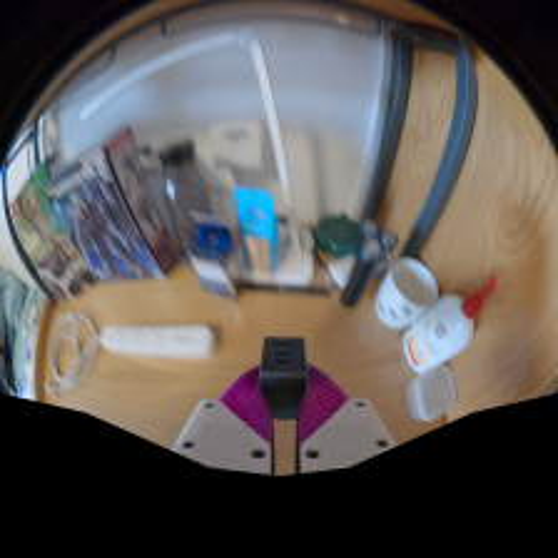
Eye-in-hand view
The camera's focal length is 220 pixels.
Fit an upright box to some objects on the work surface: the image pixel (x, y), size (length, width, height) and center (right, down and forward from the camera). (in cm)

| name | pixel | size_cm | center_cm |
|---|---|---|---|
| white power strip | [175, 342] | [23.3, 4.6, 2.7] | [-21.5, 10.9, 30.6] |

